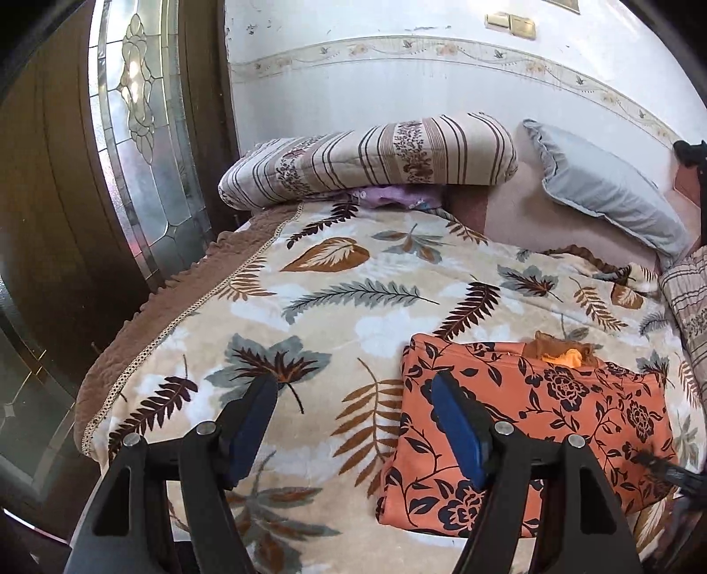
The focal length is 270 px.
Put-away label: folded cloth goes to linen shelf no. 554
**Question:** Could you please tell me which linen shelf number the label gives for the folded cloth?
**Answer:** The label says the folded cloth goes to linen shelf no. 554.

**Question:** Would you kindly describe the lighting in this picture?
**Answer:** The bed and wall are brightly lit, while the door on the left is much darker.

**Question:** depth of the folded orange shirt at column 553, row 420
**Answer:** approx. 239 mm

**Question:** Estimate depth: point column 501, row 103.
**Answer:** approx. 601 mm

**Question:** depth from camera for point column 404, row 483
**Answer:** approx. 204 mm

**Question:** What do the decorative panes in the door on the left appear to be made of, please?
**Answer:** Leaded glass

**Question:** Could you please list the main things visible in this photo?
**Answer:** There is a bed with a leaf-patterned cover, a folded orange floral cloth, a rolled striped blanket, a pillow, a door with decorative panes and dark gripper fingers.

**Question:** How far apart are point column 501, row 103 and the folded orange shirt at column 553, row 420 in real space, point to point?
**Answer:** approx. 901 mm

